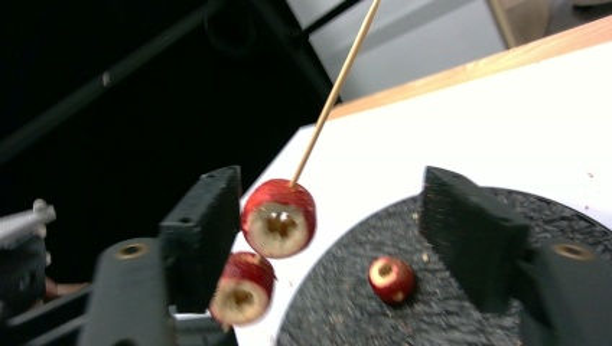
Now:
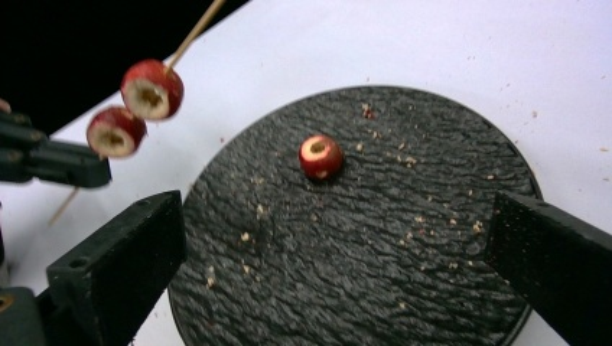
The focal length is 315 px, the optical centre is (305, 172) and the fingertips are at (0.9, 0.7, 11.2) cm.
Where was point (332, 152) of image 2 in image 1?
[401, 270]
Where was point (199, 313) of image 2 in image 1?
out of view
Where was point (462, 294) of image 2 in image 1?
out of view
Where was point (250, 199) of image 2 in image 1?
[335, 341]
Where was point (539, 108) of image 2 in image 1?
[593, 168]
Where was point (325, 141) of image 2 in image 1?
[390, 261]
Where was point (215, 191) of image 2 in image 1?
[298, 340]
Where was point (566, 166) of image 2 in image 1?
out of view
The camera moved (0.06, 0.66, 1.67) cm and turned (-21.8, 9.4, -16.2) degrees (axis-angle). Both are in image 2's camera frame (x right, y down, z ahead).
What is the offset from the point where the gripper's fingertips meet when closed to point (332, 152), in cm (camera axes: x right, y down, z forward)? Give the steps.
Match in image 1: (401, 270)
Lens distortion: small
Without the rotation = (401, 270) rotated by (21.8, -9.4, 16.2) degrees = (331, 161)
Parallax in y = 161 - 152 = 9 px, too small to triangulate
Estimated depth ≈ 20.3 cm
Right of the camera = (x - centre x) * depth / focal length = (332 - 305) * 20.3 / 315 = 1.7 cm
Down from the camera = (y - centre y) * depth / focal length = (152 - 172) * 20.3 / 315 = -1.3 cm
Offset = (right, down, depth) - fingertips = (1.7, -1.3, 20.3) - (0.9, 0.7, 11.2) = (0.8, -2.0, 9.1) cm
Between the fingers? no
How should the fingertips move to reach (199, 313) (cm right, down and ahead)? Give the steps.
Match in image 1: out of view, so can't triangulate
Estimated depth ≈ 16.7 cm
Right of the camera = (x - centre x) * depth / focal length = (199 - 305) * 16.7 / 315 = -5.6 cm
Down from the camera = (y - centre y) * depth / focal length = (313 - 172) * 16.7 / 315 = 7.5 cm
Offset = (right, down, depth) - fingertips = (-5.6, 7.5, 16.7) - (0.9, 0.7, 11.2) = (-6.5, 6.8, 5.5) cm
Between the fingers? no
